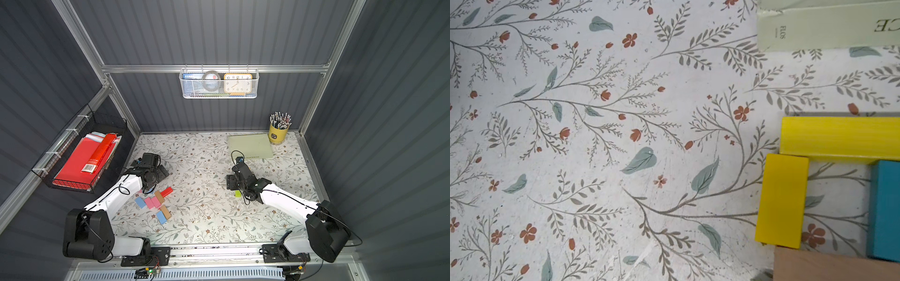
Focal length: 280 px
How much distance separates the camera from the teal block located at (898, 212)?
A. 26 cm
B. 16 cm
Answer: B. 16 cm
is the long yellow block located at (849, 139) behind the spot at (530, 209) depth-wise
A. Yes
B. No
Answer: B. No
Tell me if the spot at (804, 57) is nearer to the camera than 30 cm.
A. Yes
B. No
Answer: A. Yes
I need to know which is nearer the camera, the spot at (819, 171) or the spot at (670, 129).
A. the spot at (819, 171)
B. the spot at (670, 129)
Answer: A. the spot at (819, 171)
